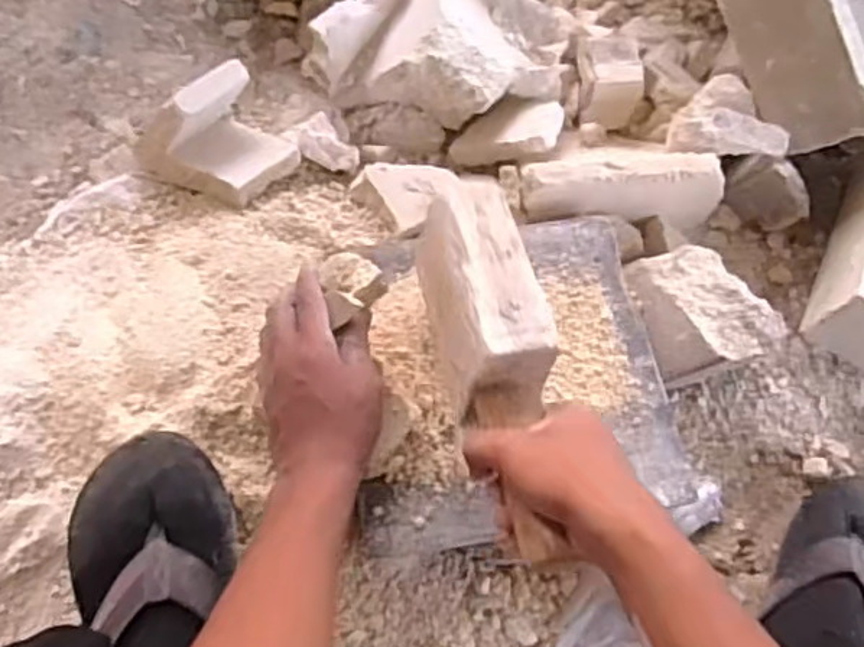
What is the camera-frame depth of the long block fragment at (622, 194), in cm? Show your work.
Edge pixels: (521, 181), (723, 192)
Real span parallel to the image plane: about 17.6 cm
Span in pixels = sqrt((723 - 521)^2 + (192 - 181)^2) = 202 px
Focal length: about 850 px
Depth = focal length * real span / span in pixels = 850 * 17.6 / 202 = 74.1 cm
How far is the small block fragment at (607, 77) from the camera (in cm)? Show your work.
Edge pixels: (610, 35), (610, 130)
Real span parallel to the image plane: about 8.8 cm
Span in pixels = 130 - 35 = 95 px
Depth = focal length * real span / span in pixels = 850 * 8.8 / 95 = 78.7 cm
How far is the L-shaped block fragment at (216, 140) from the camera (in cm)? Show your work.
Edge pixels: (135, 152), (249, 77)
Real span parallel to the image plane: about 11.5 cm
Span in pixels = sqrt((249 - 135)^2 + (152 - 77)^2) = 136 px
Depth = focal length * real span / span in pixels = 850 * 11.5 / 136 = 71.9 cm
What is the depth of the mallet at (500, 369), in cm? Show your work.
Edge pixels: (456, 179), (549, 561)
Real span parallel to the image plane: about 24.9 cm
Span in pixels = sqrt((549 - 456)^2 + (561 - 179)^2) = 393 px
Depth = focal length * real span / span in pixels = 850 * 24.9 / 393 = 53.9 cm
